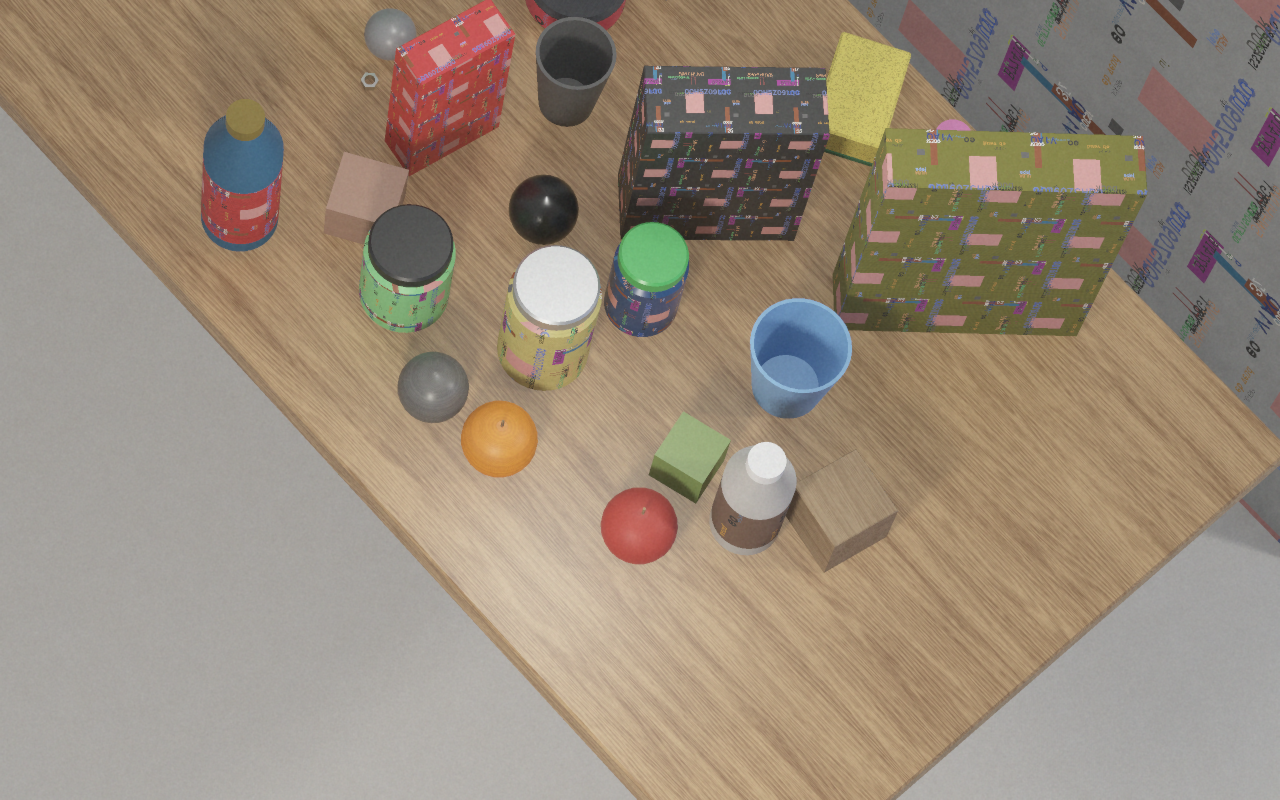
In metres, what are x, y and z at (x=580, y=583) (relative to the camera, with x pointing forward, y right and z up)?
(3.561, -0.047, -0.145)

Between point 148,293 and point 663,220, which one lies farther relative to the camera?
point 148,293

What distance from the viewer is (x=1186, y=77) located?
154.14 inches

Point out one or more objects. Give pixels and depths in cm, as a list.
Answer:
- cube (689, 457): 356.3 cm
- jar (549, 318): 349.6 cm

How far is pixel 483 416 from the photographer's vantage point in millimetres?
3549

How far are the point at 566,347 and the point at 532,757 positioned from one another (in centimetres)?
75.7

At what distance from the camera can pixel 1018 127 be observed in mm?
4228

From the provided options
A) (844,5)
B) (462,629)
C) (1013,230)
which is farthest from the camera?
(462,629)

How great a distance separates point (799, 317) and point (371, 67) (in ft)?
1.38

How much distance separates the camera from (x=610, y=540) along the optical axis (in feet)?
11.61

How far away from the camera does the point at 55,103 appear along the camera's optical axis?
144.43 inches

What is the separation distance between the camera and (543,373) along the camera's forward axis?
3579 mm

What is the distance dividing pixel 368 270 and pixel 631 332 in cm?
22.7

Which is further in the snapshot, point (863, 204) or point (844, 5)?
point (844, 5)

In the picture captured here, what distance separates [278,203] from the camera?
3.60 m

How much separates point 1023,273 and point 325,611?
938mm

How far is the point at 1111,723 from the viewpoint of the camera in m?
4.27

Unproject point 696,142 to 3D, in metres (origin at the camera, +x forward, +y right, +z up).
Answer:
(3.509, 0.044, 0.200)
